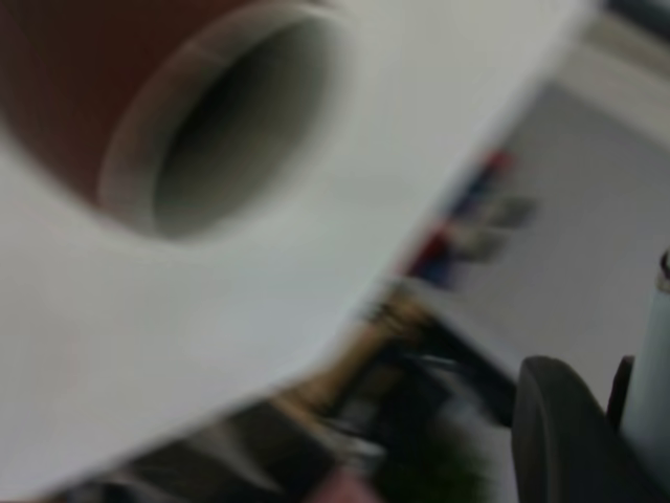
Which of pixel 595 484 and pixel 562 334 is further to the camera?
pixel 562 334

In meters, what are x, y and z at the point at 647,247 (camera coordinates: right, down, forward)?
(0.642, -0.024, 1.362)

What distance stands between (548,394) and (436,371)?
9.767ft

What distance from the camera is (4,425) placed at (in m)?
0.36

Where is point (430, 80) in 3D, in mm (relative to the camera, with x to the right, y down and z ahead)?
(69, -139, 501)

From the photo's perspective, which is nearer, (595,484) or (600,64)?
(595,484)

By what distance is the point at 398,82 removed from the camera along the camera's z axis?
0.46 meters

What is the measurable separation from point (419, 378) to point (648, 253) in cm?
182.2

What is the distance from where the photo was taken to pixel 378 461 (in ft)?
10.59

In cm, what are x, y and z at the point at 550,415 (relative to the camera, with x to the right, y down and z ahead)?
(3.3, 2.5, 10.1)

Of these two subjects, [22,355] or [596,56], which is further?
[596,56]

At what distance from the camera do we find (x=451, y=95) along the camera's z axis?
21.82 inches

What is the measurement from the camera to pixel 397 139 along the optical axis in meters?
0.53

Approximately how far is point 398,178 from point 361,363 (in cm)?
269.8

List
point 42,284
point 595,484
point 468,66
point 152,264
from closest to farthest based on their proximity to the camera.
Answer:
1. point 595,484
2. point 42,284
3. point 152,264
4. point 468,66

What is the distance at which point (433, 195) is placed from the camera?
70.7 centimetres

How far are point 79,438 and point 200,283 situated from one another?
0.13 m

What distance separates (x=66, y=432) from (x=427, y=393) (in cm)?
275.8

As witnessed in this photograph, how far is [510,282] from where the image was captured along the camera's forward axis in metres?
1.52

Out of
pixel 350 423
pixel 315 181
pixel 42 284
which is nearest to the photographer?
pixel 42 284

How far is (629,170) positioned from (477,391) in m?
1.77

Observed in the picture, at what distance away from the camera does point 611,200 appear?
1.38 m

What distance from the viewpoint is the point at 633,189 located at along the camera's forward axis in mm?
1356
